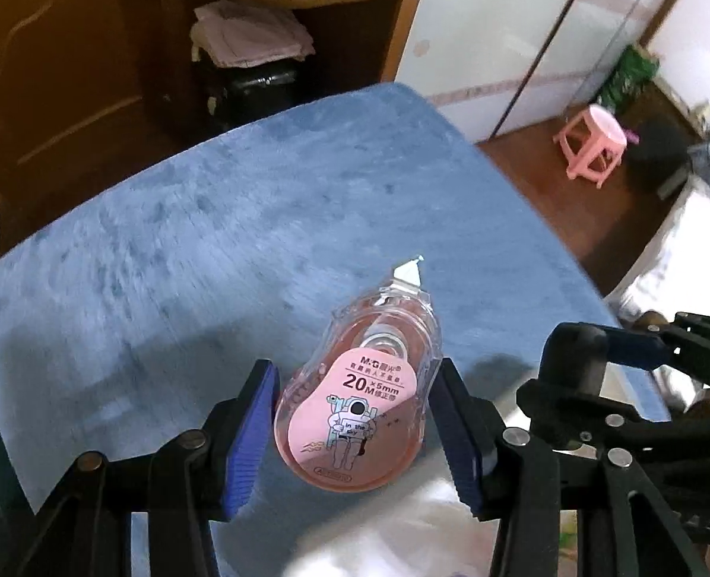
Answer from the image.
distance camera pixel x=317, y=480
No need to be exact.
10 cm
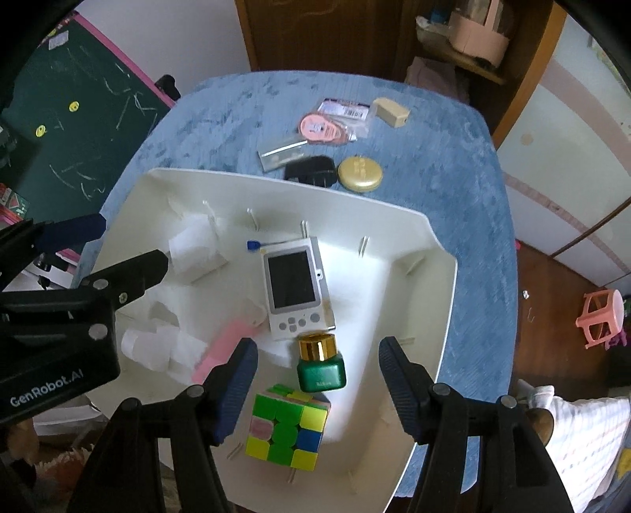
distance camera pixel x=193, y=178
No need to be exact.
20 cm
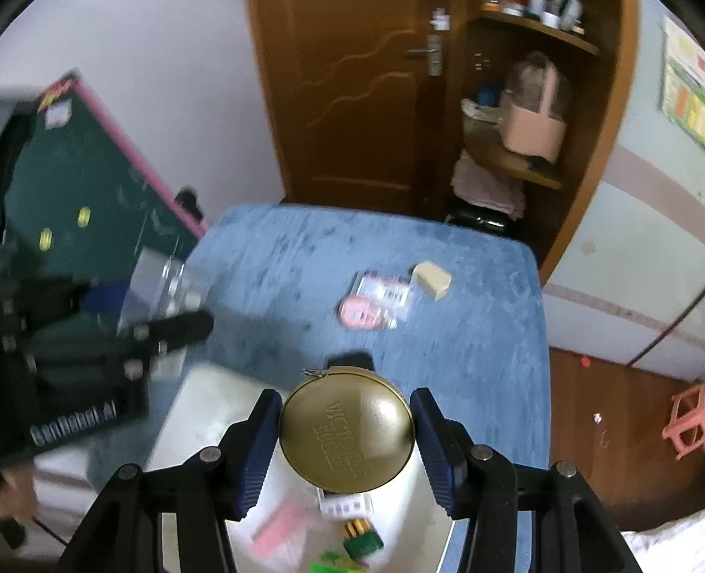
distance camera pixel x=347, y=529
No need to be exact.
23 cm
